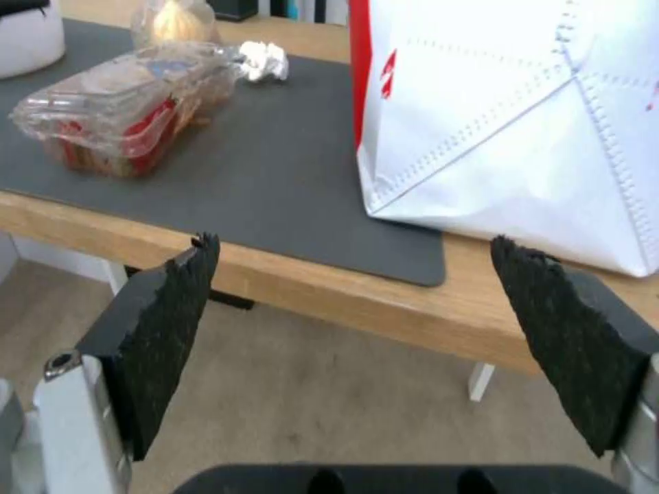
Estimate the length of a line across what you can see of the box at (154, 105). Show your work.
Real size ≈ 19.6 cm
Opposite edges: (47, 151), (234, 71)
Apparent size = √((234 - 47)² + (151 - 71)²) = 203 px
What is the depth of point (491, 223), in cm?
22.4
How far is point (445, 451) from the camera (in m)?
0.910
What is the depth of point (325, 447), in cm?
87.4
